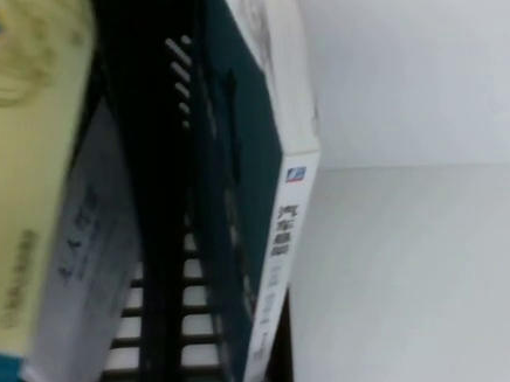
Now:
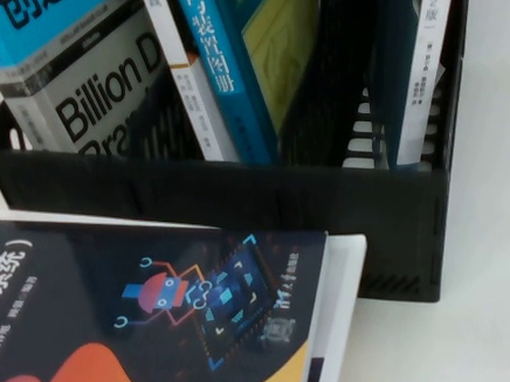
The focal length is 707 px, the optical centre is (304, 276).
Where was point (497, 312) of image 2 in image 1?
out of view
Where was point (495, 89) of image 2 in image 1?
[313, 205]
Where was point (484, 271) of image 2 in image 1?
out of view
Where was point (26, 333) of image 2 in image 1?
out of view
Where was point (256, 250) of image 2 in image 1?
out of view
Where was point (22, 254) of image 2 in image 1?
out of view
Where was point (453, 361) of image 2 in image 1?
out of view
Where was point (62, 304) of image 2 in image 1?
out of view
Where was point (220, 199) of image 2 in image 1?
out of view
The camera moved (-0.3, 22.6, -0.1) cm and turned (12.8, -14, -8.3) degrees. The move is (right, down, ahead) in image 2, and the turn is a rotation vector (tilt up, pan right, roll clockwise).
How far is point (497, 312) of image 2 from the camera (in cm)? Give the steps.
In image 1: out of view, so can't triangulate
Estimated depth: about 39.9 cm
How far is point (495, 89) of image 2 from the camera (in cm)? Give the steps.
In image 1: (313, 205)
Lens distortion: small
Corrected for the turn = (313, 205) rotated by (-12.8, 14, 8.3) degrees = (489, 379)
Parallax in y = 379 - 89 = 290 px
Pixels from centre = 379 - 276 = 103 px
Depth = (focal length * move down - pixels from centre * move ahead) / parallax = (707 * 22.6 - 103 * (-0.1)) / 290 = (15978.2 - (-10.3)) / 290 = 15988.5 / 290 = 55.1 cm
